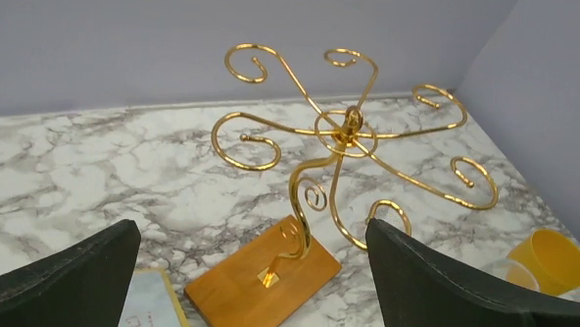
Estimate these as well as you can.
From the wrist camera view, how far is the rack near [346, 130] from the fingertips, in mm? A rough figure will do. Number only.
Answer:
197
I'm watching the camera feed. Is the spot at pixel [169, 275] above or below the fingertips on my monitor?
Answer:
below
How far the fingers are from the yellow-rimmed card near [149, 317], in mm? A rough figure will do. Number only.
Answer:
236
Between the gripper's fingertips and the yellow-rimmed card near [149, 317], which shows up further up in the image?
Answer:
the gripper's fingertips
